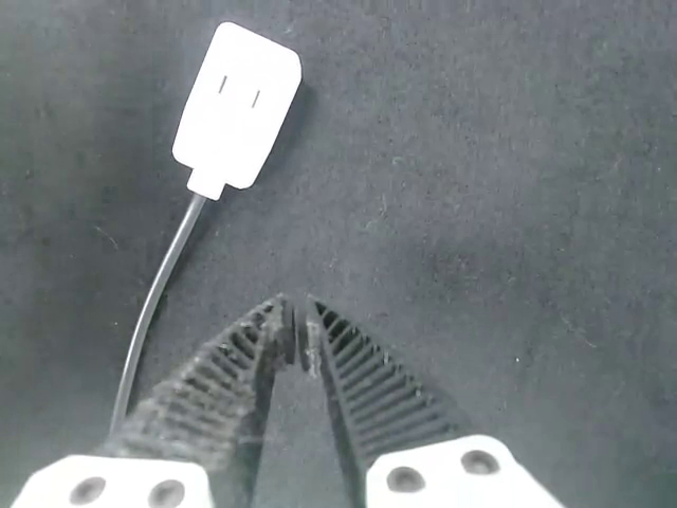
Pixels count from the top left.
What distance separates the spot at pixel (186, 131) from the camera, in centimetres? about 16.2 cm
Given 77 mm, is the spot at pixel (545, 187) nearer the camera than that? no
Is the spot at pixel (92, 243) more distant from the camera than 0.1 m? yes
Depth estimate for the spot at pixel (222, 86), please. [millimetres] about 159 mm
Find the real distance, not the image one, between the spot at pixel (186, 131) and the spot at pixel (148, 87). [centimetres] about 3.3 cm
